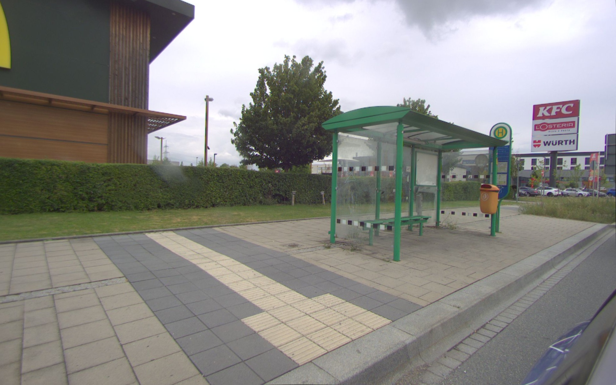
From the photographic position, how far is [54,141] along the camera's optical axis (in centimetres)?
1331

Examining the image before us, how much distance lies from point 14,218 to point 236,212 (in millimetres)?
5294

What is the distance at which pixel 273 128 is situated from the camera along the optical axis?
12510 millimetres

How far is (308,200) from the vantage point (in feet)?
47.1

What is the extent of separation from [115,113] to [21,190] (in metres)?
7.46

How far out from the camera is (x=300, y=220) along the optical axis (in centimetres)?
925

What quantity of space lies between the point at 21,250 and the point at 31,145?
10.7m

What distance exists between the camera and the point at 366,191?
17.9 meters

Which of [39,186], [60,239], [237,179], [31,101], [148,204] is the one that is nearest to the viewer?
[60,239]

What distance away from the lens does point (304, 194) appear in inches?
558

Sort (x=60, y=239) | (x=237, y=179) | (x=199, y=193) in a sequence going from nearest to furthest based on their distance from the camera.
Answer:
(x=60, y=239), (x=199, y=193), (x=237, y=179)

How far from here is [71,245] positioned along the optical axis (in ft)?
17.5

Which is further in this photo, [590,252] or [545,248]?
[590,252]

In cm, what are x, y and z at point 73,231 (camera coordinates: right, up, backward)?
(-458, -81, -634)

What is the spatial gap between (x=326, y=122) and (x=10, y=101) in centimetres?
1345

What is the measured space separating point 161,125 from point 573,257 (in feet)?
62.4

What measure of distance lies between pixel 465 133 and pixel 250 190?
8137mm

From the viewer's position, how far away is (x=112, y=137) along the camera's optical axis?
14.6m

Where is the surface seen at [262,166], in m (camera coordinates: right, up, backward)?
(-2.00, 1.06, -15.51)

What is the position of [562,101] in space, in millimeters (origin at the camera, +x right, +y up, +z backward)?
(56538, 18343, -69587)

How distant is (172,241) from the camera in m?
5.96

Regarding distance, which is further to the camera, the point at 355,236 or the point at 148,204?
the point at 148,204

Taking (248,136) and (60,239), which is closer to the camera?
(60,239)
